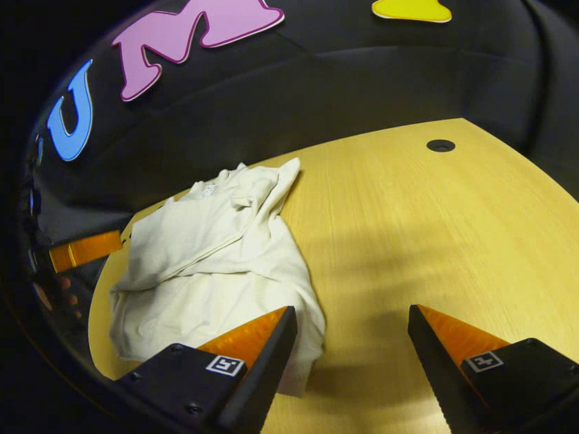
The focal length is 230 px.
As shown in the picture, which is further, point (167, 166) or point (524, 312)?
point (167, 166)

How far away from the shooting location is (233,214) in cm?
37.1

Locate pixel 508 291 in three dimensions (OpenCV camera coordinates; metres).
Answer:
(0.194, 0.083, 0.117)

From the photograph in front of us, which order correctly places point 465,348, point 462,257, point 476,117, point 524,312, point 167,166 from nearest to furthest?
point 465,348 < point 524,312 < point 462,257 < point 476,117 < point 167,166

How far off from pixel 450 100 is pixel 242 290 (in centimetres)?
58.8

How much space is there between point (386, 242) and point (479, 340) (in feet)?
0.568

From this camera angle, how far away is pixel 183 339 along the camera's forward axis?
0.711ft

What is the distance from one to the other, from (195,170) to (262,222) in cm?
37.2

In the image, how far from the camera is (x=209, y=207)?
442 millimetres

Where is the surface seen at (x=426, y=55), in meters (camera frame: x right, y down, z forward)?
(0.240, -0.376, 0.266)

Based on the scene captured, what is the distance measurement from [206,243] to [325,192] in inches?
8.54

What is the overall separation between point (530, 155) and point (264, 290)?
2.310 ft

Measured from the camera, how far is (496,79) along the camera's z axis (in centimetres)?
24.1

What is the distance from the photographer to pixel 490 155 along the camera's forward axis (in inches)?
10.00

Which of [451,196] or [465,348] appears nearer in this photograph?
[465,348]

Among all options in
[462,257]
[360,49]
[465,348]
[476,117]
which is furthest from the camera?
[476,117]

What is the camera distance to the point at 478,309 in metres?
0.126

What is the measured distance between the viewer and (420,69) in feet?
0.980

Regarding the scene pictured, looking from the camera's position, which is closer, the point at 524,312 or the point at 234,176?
the point at 524,312

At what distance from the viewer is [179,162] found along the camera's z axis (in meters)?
0.533

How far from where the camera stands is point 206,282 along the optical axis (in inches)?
11.13

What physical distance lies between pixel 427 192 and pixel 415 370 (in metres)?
0.253

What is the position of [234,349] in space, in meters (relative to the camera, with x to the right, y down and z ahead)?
(-0.034, 0.076, 0.093)
